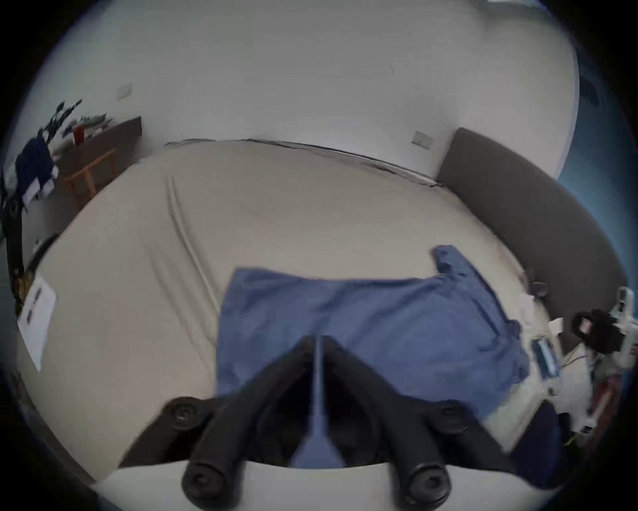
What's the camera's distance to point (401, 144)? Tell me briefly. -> Roughly 1.099 m.
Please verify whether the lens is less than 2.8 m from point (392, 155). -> yep
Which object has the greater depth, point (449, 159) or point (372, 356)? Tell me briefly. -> I'd go with point (449, 159).
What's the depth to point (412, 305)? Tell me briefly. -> That's 0.328 m.
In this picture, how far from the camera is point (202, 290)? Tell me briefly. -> Depth: 0.265 m.
